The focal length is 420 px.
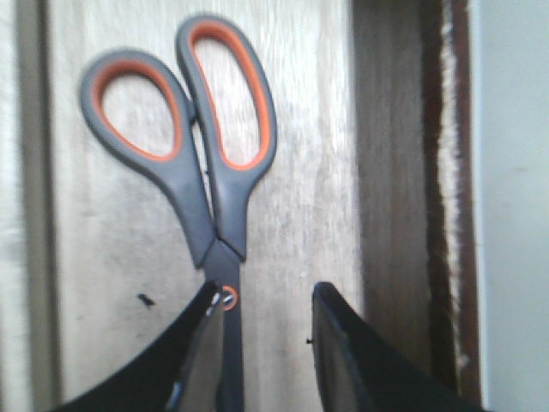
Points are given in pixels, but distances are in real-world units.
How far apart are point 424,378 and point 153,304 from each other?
0.436 ft

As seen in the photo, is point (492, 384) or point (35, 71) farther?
point (35, 71)

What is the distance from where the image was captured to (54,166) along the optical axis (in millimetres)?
169

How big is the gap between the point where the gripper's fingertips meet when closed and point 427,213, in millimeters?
58

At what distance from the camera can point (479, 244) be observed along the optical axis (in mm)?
128

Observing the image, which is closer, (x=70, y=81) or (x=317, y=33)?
(x=70, y=81)

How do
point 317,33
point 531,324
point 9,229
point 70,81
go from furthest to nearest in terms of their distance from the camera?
point 317,33 → point 70,81 → point 9,229 → point 531,324

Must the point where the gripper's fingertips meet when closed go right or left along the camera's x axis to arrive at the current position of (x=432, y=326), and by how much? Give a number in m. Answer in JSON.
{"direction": "right", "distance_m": 0.052}

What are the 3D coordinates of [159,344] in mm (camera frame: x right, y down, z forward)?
(-24, 30, 85)

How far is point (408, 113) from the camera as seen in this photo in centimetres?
21.8

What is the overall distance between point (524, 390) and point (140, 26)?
191mm

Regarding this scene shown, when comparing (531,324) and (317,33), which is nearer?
(531,324)

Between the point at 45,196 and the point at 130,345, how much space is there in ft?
0.227

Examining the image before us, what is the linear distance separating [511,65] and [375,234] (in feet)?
0.352

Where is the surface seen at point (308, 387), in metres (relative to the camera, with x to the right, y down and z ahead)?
(0.014, 0.088, 0.196)

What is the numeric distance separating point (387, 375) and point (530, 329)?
0.071 meters

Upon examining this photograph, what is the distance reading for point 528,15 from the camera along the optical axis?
116mm

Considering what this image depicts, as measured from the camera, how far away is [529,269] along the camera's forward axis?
0.389ft

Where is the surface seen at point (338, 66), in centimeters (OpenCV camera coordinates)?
(3.0, -6.4, 20.6)

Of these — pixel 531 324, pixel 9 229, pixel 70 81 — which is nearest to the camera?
pixel 531 324

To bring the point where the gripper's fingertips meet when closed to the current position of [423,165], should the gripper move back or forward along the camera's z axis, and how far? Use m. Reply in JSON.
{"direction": "forward", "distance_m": 0.019}

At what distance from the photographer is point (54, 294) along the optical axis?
16.7 centimetres

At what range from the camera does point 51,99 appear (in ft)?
0.556

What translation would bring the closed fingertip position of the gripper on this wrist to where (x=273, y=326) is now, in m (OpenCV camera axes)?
(-0.003, 0.027, 0.075)

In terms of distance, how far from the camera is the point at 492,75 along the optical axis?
123 mm

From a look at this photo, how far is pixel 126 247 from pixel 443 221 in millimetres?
124

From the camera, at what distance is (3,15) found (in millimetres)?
150
